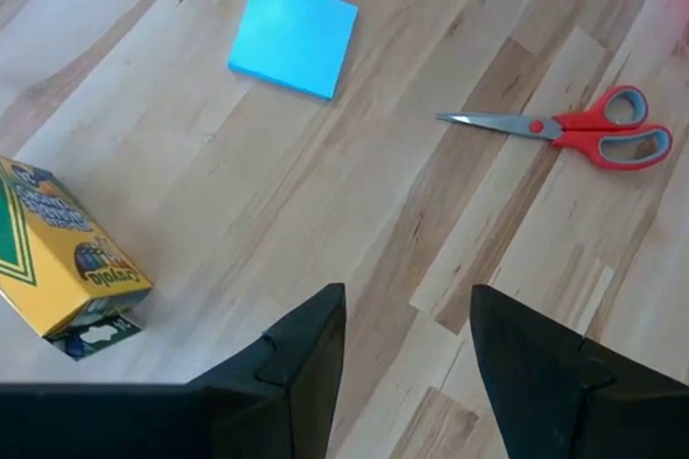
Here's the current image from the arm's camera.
The yellow-green crayon box seen at x=49, y=260, relative to the gripper: left side or right side? left
Ignoring left-right and up-down, how far ahead of the fingers along the gripper's pointing direction is the red-handled scissors seen at x=579, y=128? 0.251 m
What's the planar correction from the current tool axis to the light-blue notepad seen at x=296, y=46? 0.071 m left, 0.081 m up
